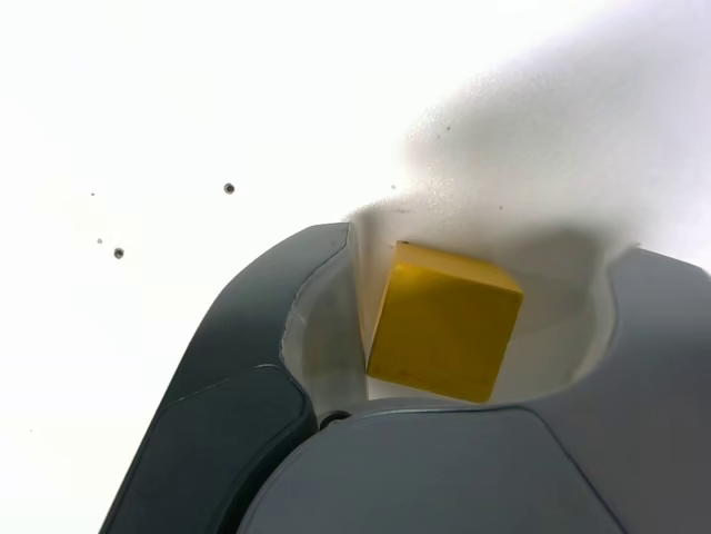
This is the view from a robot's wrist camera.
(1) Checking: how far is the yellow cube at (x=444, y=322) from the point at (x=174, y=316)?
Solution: The straight-line distance between the yellow cube at (x=444, y=322) and the point at (x=174, y=316) is 120 mm.
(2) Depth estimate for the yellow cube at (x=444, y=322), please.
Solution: Relative to the camera, the yellow cube at (x=444, y=322) sits at a depth of 133 mm.
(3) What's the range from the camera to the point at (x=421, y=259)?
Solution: The camera sees the point at (x=421, y=259) at a depth of 144 mm.
